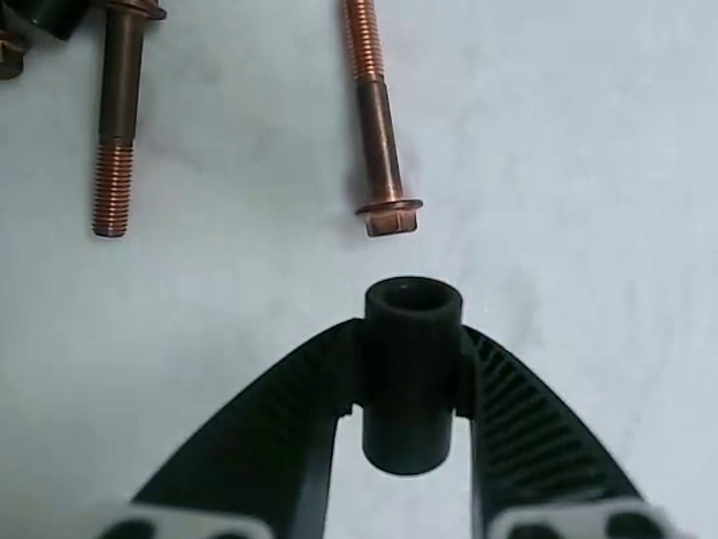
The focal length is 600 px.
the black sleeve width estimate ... 2.1 cm
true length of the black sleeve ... 4.4 cm
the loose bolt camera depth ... 18.0 cm
